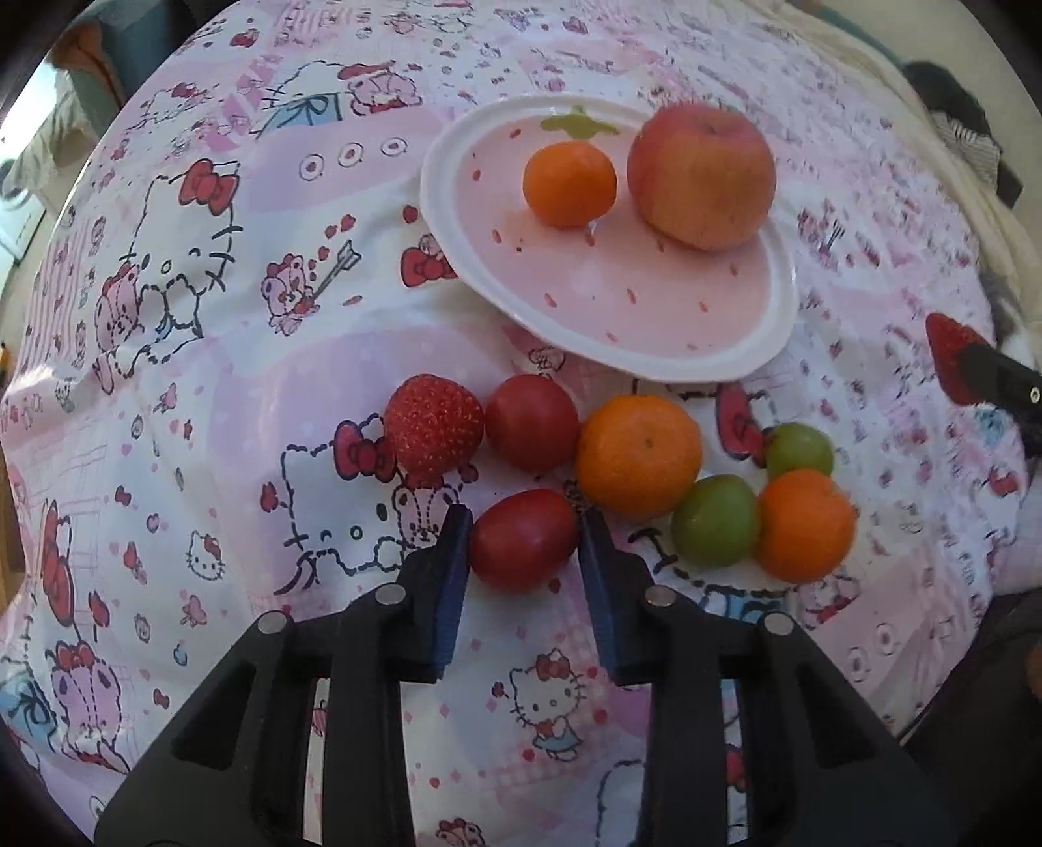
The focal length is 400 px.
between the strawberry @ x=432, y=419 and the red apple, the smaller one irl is the strawberry.
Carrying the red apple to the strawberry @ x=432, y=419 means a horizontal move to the left in the frame.
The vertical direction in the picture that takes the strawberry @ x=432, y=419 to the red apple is up.
